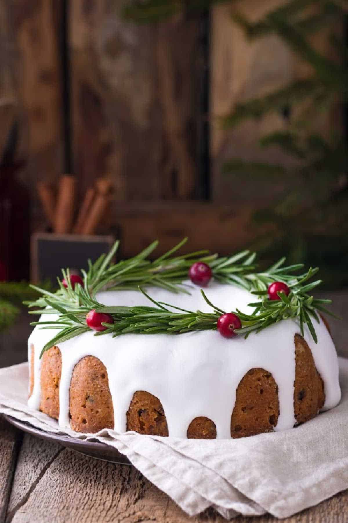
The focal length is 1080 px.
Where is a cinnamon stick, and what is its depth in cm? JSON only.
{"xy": [65, 204], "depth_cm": 120.1}
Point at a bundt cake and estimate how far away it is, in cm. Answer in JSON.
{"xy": [184, 375], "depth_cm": 71.5}
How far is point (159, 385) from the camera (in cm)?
71.8
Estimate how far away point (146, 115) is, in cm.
142.9
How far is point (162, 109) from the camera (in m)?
1.43
